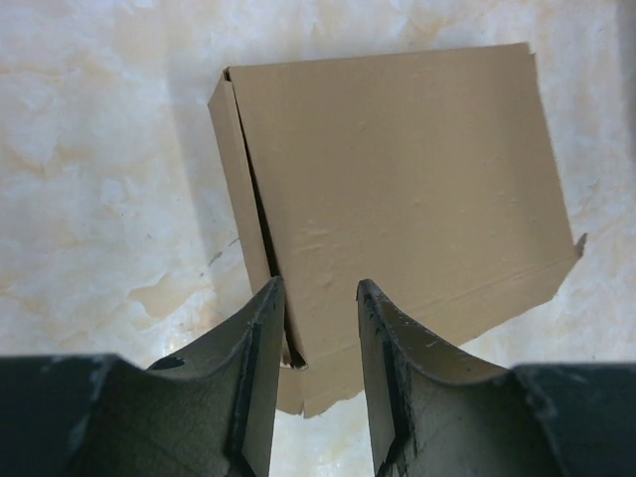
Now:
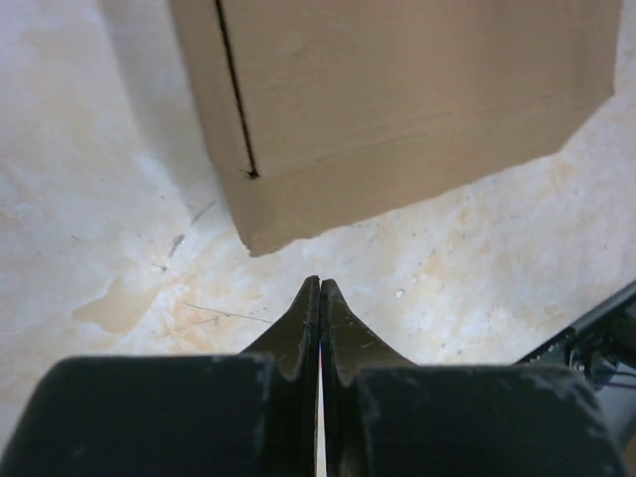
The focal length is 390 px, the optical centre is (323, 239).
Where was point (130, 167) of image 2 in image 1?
[198, 195]
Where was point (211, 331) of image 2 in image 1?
hidden
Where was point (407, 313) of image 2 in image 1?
hidden
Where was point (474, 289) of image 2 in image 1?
hidden
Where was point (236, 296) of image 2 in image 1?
hidden
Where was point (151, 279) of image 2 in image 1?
[190, 280]
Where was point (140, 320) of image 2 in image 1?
[174, 312]
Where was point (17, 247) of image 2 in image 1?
[111, 233]
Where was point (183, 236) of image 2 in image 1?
[221, 252]
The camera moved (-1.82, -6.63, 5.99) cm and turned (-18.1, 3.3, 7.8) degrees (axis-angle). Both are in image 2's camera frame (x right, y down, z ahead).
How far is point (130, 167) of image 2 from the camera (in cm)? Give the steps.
In image 1: (198, 195)
Lens distortion: small
Corrected for the turn = (198, 195) rotated by (18.1, -3.3, -7.8) degrees = (146, 81)
Shift in y = 81 - 167 = -86 px
Pixels from centre = 81 - 239 = -158 px
Depth = (focal length × move down - pixels from centre × move ahead) / shift = (390 × (-6.63) - (-158) × 5.99) / (-86) = (-2585.7 - (-946.42)) / (-86) = -1639.28 / (-86) = 19.1 cm
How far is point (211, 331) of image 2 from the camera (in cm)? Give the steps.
In image 1: hidden, so can't triangulate
Estimated depth ≈ 24.0 cm
